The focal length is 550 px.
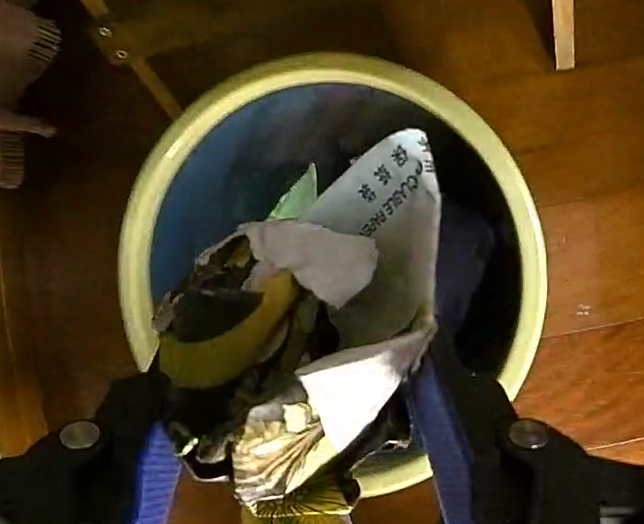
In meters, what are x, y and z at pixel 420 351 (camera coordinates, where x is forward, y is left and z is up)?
(0.101, -0.018, -0.017)

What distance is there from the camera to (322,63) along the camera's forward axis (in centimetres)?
28.2

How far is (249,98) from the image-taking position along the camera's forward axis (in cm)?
29.7

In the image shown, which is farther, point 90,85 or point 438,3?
point 90,85

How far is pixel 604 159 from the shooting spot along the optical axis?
444mm

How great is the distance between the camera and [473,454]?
7.9cm

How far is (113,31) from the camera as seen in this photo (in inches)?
16.68

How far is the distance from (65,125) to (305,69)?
0.488 m

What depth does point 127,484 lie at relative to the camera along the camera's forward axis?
0.244ft

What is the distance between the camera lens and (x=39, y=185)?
660mm

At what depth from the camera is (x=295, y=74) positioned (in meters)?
0.284

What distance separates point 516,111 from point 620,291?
7.51 inches

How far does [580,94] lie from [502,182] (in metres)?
0.263

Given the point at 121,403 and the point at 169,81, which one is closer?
the point at 121,403

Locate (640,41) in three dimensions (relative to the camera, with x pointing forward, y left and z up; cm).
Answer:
(42.2, -30.1, 19.4)

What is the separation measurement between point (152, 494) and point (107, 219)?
0.596 metres

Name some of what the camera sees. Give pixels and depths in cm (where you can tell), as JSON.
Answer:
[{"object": "torn printed wrapper", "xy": [317, 281]}, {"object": "yellow-rimmed bin", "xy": [524, 191], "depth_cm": 25.5}]

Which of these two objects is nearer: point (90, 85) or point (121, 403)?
point (121, 403)
